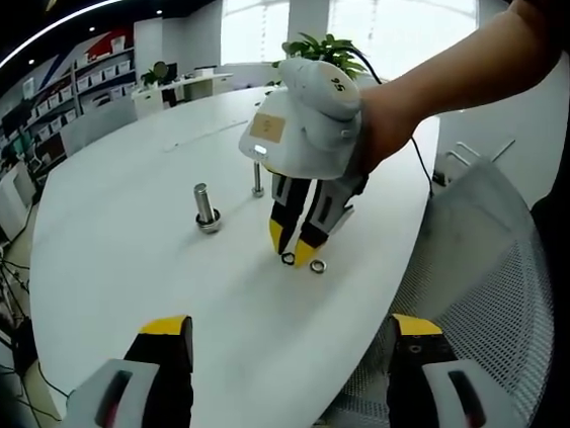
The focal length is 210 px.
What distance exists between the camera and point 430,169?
50.6 centimetres

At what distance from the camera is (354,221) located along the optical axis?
0.318 m

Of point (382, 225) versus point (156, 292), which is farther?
point (382, 225)

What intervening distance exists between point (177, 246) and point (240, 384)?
0.192 metres

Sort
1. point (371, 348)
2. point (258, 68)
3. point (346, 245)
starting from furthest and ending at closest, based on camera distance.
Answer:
1. point (258, 68)
2. point (346, 245)
3. point (371, 348)

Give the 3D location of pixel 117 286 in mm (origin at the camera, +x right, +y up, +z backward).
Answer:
(-214, -90, -201)

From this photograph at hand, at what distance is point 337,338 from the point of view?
0.184 m

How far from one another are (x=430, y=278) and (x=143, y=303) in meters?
0.362

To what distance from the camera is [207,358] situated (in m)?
0.159

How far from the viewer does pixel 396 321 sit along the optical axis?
8.8 centimetres

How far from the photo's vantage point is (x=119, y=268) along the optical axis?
0.221m

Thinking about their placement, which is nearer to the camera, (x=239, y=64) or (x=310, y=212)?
(x=310, y=212)

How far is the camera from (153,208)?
317 millimetres

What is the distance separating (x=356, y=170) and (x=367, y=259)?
0.485 ft

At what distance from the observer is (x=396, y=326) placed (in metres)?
0.084

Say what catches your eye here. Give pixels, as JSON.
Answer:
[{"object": "washer", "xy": [290, 259]}]

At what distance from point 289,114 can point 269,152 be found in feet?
0.082

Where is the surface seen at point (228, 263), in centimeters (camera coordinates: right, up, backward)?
(-6.8, -5.9, -24.7)
